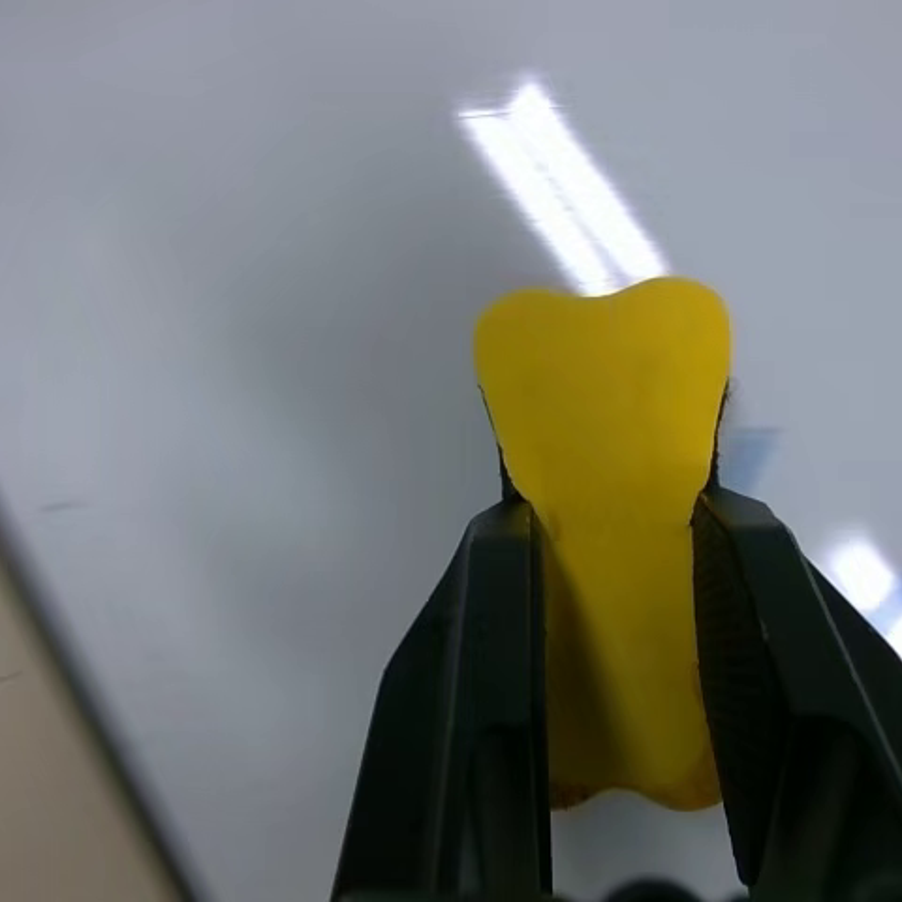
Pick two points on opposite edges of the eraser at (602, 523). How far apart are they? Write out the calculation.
Physical size ≈ 6.3 cm
Opposite edges: (602, 294), (602, 792)
Size in pixels = 792 - 294 = 498 px
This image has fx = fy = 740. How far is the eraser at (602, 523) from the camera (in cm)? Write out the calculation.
Distance from the camera = focal length · physical size / size in pixels = 740 · 6.3 / 498 = 9.4 cm
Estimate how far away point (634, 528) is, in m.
0.092
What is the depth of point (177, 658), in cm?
13.5
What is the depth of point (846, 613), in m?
0.069
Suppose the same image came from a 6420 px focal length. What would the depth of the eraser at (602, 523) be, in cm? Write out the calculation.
Distance from the camera = focal length · physical size / size in pixels = 6420 · 6.3 / 498 = 81.2 cm
